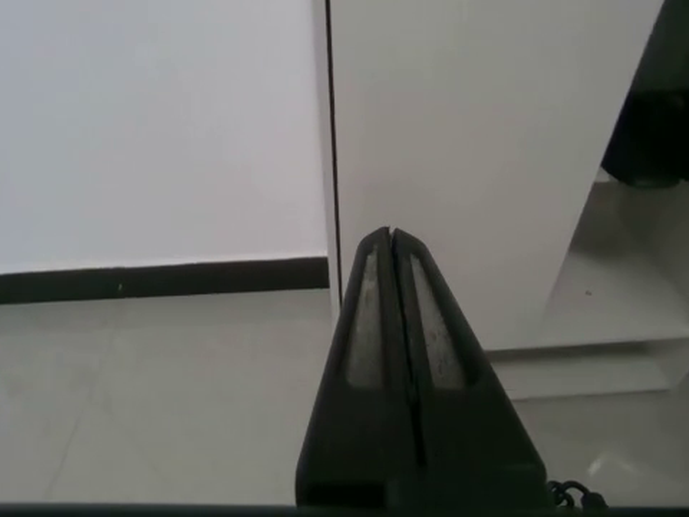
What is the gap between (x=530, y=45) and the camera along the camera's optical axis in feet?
1.01

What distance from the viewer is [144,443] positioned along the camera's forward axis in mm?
588

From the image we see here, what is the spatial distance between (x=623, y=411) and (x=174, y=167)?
2.193 feet

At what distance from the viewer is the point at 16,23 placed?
0.51 m

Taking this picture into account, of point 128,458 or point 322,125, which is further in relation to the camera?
point 128,458

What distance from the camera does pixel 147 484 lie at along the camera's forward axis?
550 mm

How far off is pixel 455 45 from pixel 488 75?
0.03 m

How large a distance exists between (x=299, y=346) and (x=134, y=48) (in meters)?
0.43

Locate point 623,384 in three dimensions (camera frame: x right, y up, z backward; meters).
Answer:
(0.370, -0.167, -0.614)

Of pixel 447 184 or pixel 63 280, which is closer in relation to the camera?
pixel 447 184

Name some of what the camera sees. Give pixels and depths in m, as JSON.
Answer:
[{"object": "grey tiled floor", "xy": [111, 417], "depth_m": 0.615}, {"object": "black slipper", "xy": [672, 141], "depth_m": 0.465}]

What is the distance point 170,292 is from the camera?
2.485 feet

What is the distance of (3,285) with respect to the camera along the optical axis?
734 mm

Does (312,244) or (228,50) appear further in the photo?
(312,244)

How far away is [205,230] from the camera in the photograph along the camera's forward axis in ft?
2.27

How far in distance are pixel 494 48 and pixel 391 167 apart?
0.347 ft

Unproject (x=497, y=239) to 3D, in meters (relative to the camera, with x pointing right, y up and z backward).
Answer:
(0.135, 0.017, -0.418)

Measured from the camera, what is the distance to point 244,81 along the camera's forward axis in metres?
0.56
